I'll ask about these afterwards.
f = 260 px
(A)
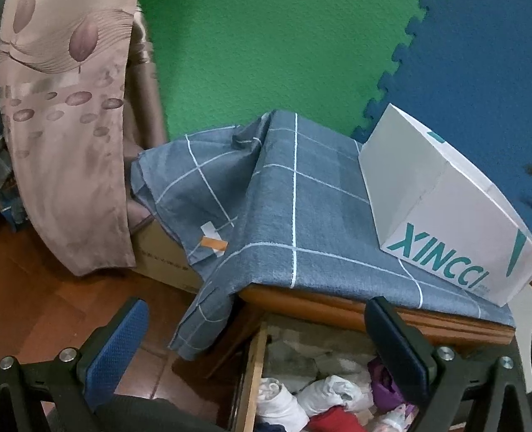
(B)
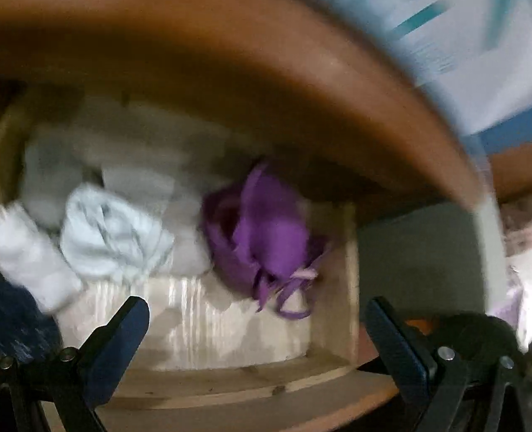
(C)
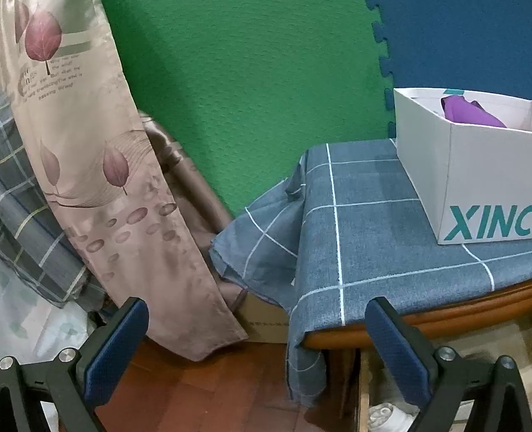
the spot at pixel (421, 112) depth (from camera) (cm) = 20.7
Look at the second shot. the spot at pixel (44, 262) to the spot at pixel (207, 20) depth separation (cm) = 7.0
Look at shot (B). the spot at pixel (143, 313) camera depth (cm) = 9.8
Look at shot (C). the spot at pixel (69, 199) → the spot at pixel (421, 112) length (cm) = 58.6
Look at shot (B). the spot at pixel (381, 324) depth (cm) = 8.9
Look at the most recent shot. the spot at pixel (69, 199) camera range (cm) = 40.7
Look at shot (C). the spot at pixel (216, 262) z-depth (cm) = 55.0
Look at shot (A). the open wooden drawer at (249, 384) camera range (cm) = 25.7
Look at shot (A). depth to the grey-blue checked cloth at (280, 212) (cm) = 22.4
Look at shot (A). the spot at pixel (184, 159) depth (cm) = 45.1
